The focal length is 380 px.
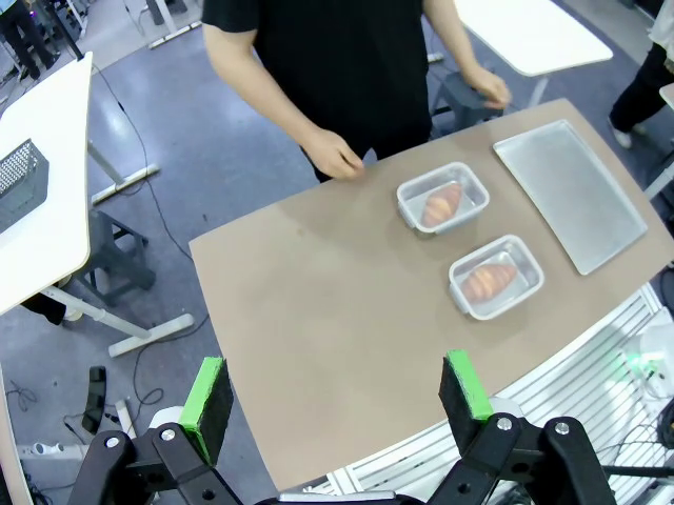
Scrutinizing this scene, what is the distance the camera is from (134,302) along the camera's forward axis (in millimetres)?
1771

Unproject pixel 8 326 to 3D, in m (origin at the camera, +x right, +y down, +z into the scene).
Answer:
(-2.074, 0.434, 1.746)

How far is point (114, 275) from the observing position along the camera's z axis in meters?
1.839

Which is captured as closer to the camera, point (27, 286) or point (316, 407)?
point (316, 407)

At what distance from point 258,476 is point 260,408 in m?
0.967

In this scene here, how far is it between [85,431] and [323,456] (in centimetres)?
159.0

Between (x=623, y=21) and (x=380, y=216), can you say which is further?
(x=623, y=21)

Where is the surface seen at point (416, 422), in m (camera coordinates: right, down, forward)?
(0.154, 0.318, 0.684)

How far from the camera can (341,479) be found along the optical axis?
0.765 m

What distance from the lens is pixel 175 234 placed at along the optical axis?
6.255ft

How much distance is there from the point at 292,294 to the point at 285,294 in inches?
0.53

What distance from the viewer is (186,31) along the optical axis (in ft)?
8.845

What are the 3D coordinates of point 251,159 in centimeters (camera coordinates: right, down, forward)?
(-47.9, -55.3, 205.5)

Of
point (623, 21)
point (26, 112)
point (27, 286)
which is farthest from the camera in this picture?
point (623, 21)

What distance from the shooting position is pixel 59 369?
1.641 meters

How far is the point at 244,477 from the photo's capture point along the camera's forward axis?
1423 mm

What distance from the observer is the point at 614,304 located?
737 mm

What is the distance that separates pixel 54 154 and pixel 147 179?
1.017 meters

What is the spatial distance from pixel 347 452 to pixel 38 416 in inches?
77.31

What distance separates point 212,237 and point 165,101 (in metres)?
2.002

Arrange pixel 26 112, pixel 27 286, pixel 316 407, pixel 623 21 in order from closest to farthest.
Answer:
1. pixel 316 407
2. pixel 27 286
3. pixel 26 112
4. pixel 623 21

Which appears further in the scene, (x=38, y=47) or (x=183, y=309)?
(x=38, y=47)

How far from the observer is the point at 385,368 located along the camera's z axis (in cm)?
73.0
